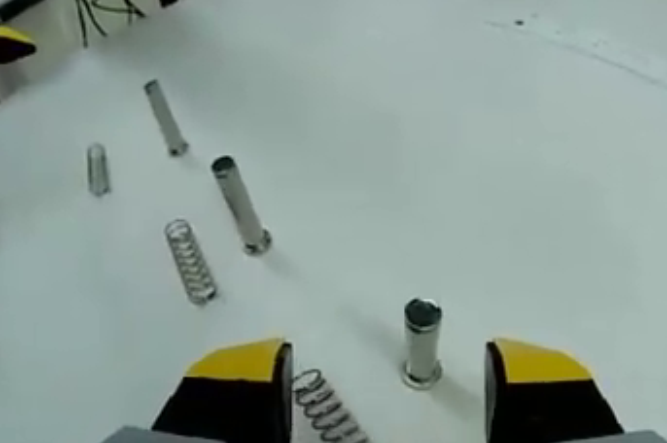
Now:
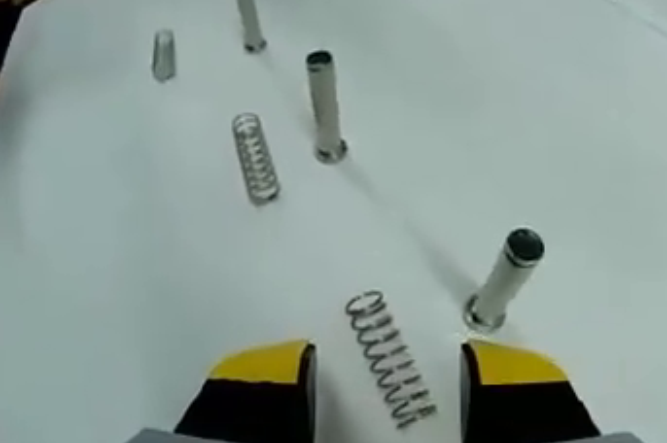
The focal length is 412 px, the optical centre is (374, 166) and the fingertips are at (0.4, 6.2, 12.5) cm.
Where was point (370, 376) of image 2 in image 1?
out of view
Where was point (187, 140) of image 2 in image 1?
[129, 252]
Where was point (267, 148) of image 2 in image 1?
[199, 250]
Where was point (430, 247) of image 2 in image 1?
[361, 321]
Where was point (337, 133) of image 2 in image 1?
[258, 226]
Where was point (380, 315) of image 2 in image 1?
[321, 390]
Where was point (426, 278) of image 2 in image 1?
[361, 350]
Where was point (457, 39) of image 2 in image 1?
[367, 107]
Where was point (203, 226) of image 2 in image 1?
[154, 331]
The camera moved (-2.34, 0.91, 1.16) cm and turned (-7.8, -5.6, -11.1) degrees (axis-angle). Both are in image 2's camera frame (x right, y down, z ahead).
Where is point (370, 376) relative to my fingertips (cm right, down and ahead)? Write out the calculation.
Match in image 1: out of view, so can't triangulate
Estimated depth ≈ 13.6 cm
Right of the camera ≈ -0.2 cm
Down from the camera ≈ 7.7 cm
Offset = (right, down, depth) − fingertips = (-0.2, 7.7, 13.6) − (0.4, 6.2, 12.5) = (-0.6, 1.5, 1.1) cm
Would the fingertips close on that exact spot? maybe
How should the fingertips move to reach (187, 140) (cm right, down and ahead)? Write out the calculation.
Match in image 1: (129, 252)
Lens distortion: too large to triangulate
Estimated depth ≈ 21.4 cm
Right of the camera ≈ -10.5 cm
Down from the camera ≈ -1.4 cm
Offset = (right, down, depth) − fingertips = (-10.5, -1.4, 21.4) − (0.4, 6.2, 12.5) = (-10.9, -7.6, 8.9) cm
Would the fingertips close on that exact spot? no
